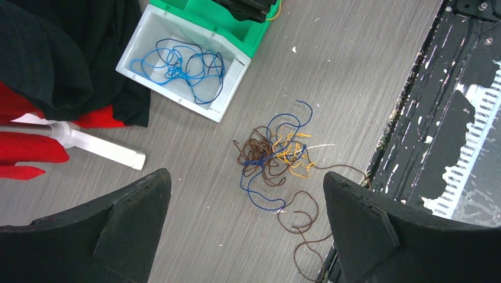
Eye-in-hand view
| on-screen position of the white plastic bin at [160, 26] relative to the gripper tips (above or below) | above |
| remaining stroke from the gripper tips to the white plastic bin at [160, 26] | 13.8in |
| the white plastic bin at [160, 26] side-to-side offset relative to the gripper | 5.9in left |
